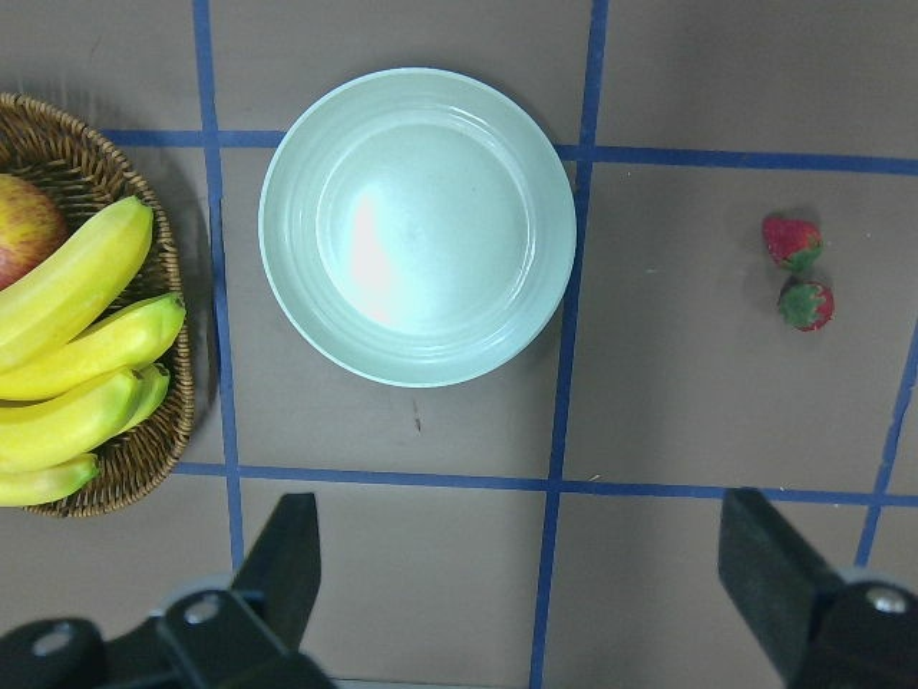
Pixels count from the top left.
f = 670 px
[request] Compared with the plate at (419, 228), which side is the small red strawberry at (792, 240) on in the image, left or right?
[reply] right
[request] Considering only vertical motion in the image, which direction moves the gripper away from the small red strawberry at (792, 240)?
[reply] down
